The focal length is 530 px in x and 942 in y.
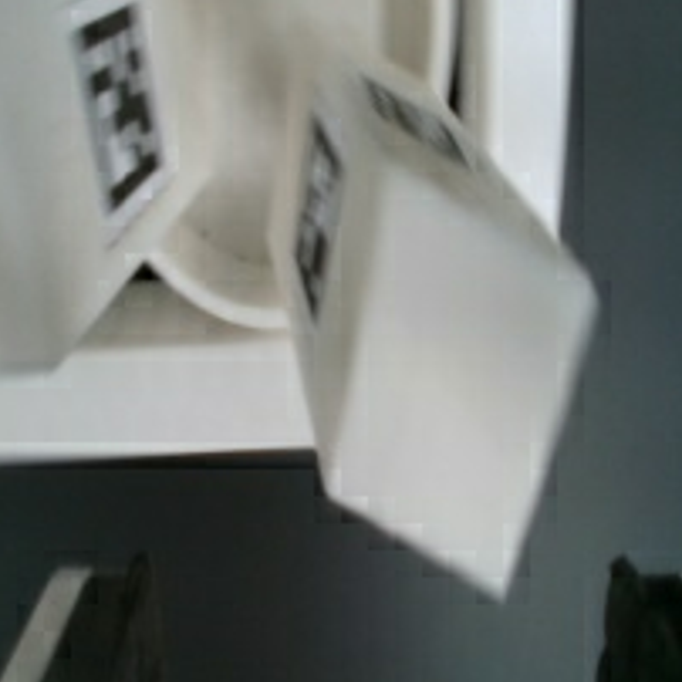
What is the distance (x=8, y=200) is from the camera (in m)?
0.08

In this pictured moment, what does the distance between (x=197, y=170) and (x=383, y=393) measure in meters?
0.08

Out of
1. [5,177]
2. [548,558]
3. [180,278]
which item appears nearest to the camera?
[5,177]

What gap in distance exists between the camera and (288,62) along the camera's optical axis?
157mm

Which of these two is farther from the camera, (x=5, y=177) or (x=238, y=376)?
(x=238, y=376)

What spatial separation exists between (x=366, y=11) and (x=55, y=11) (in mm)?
89

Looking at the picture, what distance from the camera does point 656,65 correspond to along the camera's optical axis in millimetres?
169

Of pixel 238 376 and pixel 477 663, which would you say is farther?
pixel 477 663

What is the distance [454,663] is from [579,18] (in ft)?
0.48

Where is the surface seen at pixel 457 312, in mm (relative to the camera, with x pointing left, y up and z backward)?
(-18, 3, -84)

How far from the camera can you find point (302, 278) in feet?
0.39

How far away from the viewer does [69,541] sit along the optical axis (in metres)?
0.20

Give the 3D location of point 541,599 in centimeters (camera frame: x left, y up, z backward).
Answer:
(-8.2, -5.9, -21.8)

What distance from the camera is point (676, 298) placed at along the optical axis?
0.19 m

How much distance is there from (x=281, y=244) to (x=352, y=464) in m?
0.06

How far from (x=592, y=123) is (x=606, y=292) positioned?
3.5 cm

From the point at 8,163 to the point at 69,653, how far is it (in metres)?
0.04

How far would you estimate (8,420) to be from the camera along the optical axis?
0.504ft

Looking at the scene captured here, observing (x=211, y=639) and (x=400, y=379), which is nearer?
(x=400, y=379)

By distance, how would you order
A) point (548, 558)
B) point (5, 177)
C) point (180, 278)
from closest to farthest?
point (5, 177) → point (180, 278) → point (548, 558)

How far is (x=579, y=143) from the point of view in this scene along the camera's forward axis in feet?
0.57

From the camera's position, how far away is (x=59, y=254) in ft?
0.28

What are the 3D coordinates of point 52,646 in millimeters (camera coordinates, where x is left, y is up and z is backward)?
(37, -22, -69)
